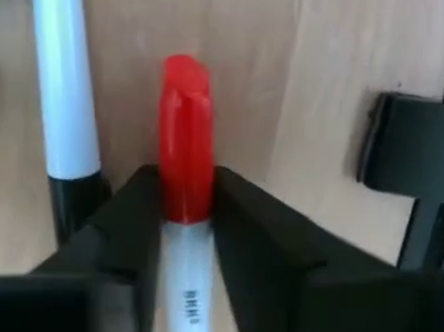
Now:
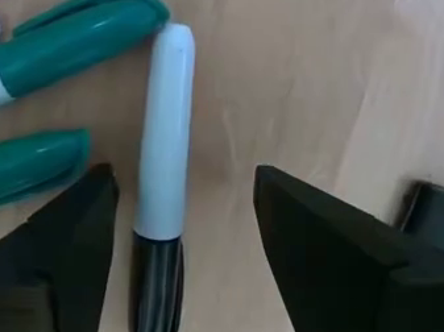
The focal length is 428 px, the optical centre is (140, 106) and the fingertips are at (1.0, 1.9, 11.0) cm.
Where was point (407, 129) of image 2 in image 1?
[360, 37]
